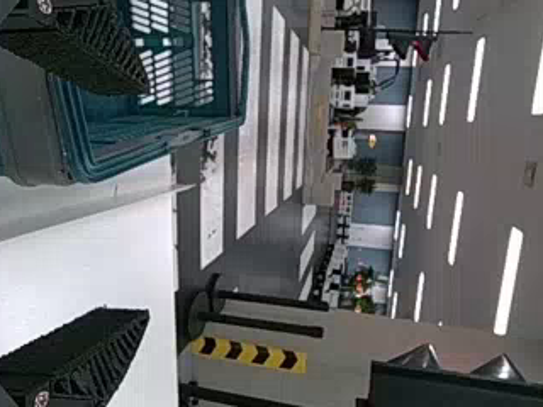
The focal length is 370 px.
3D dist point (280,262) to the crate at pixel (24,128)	5.2 meters.
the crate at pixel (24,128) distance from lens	0.2 meters.
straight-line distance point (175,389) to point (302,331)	1.8 meters.
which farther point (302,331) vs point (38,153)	Point (302,331).
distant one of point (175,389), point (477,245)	Point (477,245).
